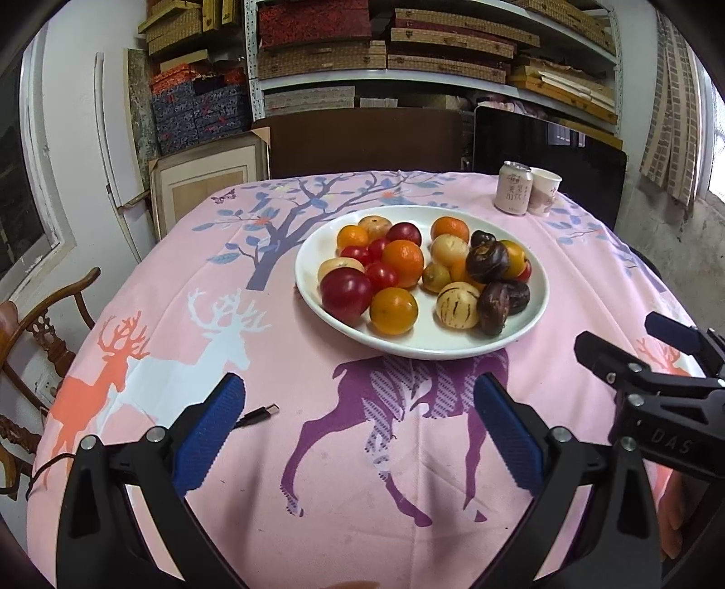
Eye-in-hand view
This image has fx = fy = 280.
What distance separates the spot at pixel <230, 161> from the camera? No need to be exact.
I'd say 101 centimeters.
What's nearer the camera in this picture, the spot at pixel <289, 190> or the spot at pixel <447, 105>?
The spot at pixel <289, 190> is closer to the camera.
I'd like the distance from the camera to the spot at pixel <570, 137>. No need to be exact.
84 centimeters from the camera.
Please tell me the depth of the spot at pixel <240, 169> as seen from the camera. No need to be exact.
I'd estimate 102 centimeters.
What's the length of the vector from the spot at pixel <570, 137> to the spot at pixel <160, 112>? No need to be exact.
Just about 200 centimeters.
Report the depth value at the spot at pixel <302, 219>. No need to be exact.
I'd say 41 centimeters.
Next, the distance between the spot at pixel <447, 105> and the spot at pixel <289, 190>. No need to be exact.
approx 93 centimeters
